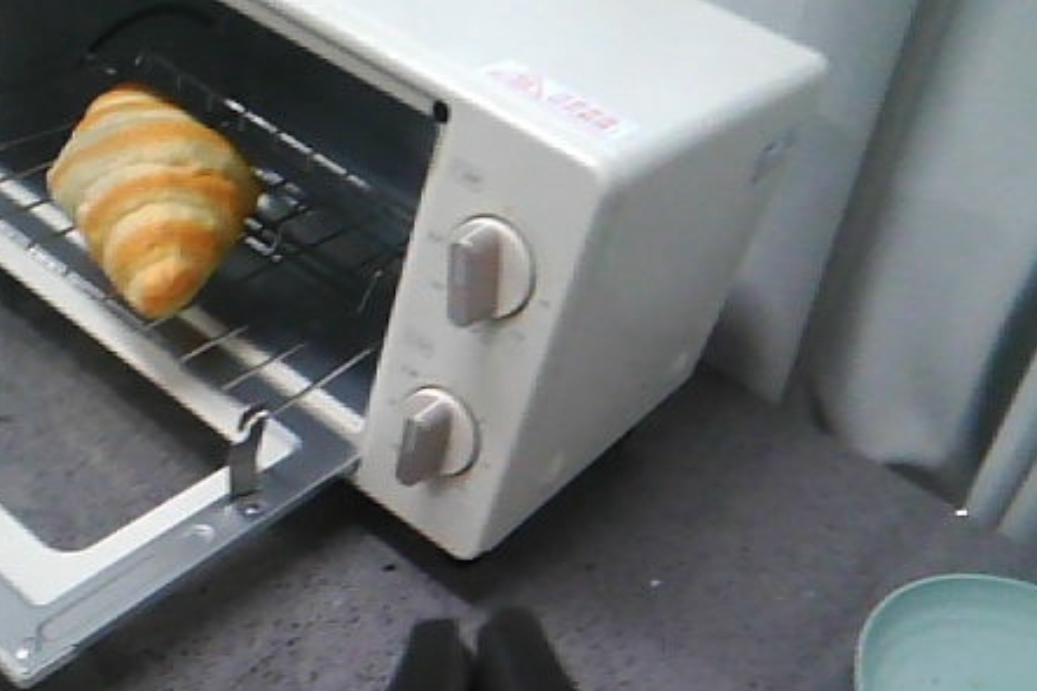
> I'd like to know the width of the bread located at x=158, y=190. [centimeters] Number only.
8.3
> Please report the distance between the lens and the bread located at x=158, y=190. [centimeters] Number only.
45.9
